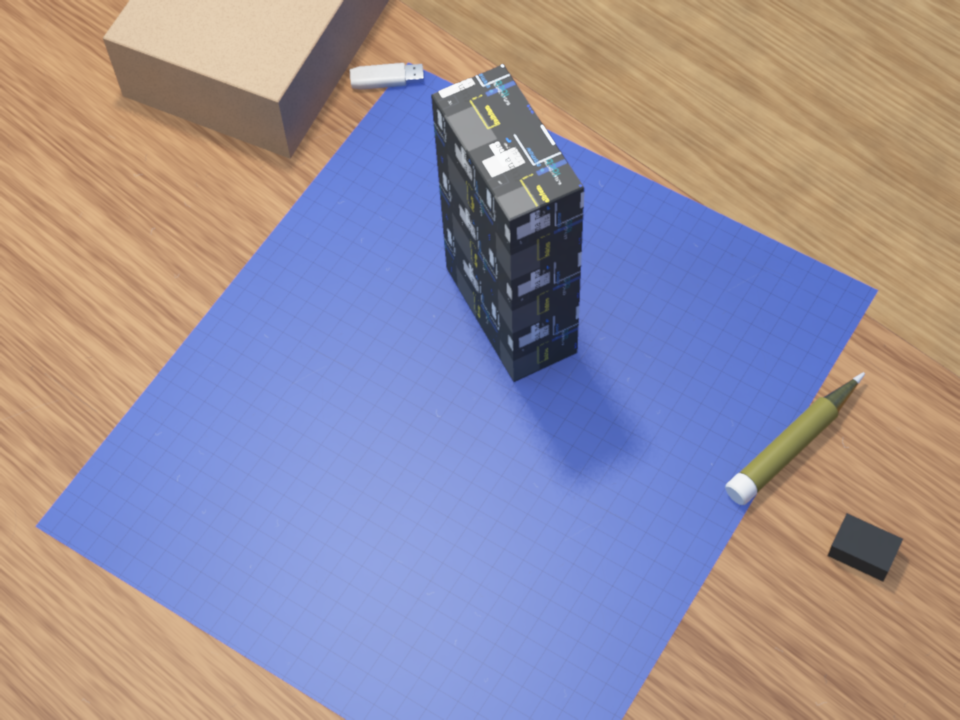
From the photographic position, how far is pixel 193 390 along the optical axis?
40.44 inches

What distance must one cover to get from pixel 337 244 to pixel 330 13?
5.84 inches

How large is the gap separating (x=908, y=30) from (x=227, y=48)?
108.4 cm

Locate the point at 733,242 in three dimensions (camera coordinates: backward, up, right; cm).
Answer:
(-106.6, 7.3, 15.8)

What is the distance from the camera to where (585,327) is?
104.0 centimetres

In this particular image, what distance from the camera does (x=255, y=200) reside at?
1093 mm

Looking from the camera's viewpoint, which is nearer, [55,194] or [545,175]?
[545,175]

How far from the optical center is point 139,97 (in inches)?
44.35

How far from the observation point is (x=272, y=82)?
3.480 feet

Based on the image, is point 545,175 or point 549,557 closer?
point 545,175

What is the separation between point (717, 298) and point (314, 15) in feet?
1.024

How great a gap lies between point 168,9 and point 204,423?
0.275m

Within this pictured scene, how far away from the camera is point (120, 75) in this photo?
3.651 feet

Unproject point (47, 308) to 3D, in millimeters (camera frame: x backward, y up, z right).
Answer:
(-1058, 32, -268)

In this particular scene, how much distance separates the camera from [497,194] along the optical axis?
0.875 m

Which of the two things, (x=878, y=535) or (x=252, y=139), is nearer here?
(x=878, y=535)

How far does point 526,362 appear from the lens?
3.308 feet
